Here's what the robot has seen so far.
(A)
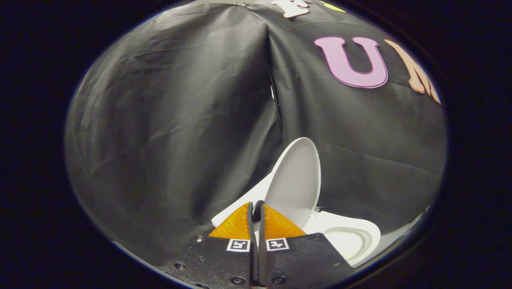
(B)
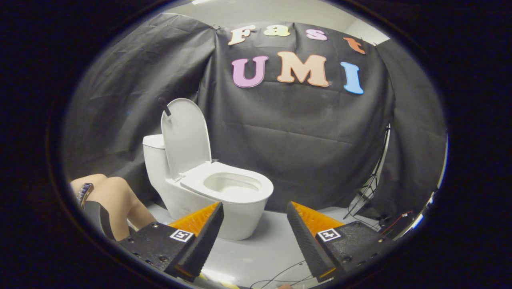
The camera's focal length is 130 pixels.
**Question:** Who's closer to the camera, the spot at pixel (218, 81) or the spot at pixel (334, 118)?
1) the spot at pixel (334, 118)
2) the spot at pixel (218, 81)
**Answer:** 1

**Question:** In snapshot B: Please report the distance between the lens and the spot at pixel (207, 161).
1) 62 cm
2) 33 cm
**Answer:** 1

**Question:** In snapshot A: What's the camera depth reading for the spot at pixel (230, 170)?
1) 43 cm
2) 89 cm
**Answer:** 1

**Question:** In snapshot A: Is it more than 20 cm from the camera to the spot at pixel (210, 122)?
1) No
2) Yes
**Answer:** 2

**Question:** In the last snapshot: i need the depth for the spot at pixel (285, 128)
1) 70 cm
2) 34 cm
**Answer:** 1

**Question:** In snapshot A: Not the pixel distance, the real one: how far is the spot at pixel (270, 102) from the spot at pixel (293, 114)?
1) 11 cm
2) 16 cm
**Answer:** 1

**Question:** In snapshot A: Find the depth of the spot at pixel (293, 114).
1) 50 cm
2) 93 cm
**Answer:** 1

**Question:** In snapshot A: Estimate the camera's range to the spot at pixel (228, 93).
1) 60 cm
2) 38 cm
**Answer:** 2

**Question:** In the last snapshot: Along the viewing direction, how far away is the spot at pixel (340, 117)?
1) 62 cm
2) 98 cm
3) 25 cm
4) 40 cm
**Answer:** 1

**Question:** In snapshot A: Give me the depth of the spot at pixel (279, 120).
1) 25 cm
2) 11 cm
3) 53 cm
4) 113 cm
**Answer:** 3

